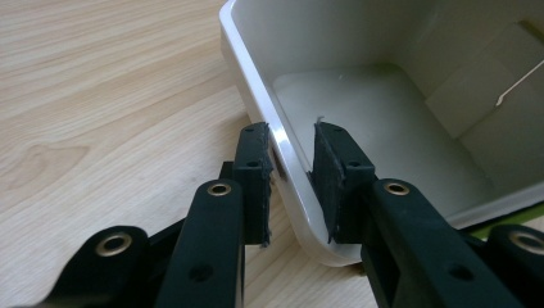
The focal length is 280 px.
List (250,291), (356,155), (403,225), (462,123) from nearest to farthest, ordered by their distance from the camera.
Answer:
(403,225)
(356,155)
(250,291)
(462,123)

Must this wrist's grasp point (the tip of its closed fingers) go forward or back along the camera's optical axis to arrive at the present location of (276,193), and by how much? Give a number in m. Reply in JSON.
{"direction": "forward", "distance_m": 0.049}

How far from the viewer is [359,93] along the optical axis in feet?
0.706

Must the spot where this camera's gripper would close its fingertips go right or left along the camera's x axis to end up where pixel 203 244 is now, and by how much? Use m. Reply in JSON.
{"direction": "left", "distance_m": 0.024}

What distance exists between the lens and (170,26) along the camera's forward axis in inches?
8.74

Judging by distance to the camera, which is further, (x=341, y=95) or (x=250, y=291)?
(x=341, y=95)

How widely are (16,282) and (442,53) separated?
0.282 meters

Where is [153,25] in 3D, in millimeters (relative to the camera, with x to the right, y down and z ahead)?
(-94, -103, 220)

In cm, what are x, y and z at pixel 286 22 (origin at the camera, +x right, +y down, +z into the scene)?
(1.0, -8.7, 18.2)

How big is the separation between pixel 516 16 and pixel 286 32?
13.7cm

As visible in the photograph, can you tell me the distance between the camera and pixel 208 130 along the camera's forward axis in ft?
0.579

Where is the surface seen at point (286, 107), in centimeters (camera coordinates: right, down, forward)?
(1.0, -3.4, 19.9)

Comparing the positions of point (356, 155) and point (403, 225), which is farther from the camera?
point (356, 155)

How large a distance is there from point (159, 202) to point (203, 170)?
2.9 centimetres

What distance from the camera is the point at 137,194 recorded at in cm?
14.7

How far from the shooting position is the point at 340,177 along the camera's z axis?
8.0cm

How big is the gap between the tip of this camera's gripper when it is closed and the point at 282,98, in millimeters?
101

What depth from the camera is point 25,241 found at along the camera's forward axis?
0.415 feet

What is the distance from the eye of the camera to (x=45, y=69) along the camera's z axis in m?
0.179

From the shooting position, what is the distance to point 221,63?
21.1cm

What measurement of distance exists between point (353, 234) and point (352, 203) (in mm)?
11

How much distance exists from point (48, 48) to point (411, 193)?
23.7 cm

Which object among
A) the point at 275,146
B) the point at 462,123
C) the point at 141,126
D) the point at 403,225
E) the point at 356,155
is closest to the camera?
the point at 403,225

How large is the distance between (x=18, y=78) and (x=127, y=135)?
80mm

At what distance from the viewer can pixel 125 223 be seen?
0.138 m

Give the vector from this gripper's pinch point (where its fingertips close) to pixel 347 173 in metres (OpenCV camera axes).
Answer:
(0.011, 0.004, -0.033)

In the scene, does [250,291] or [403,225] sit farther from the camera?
[250,291]
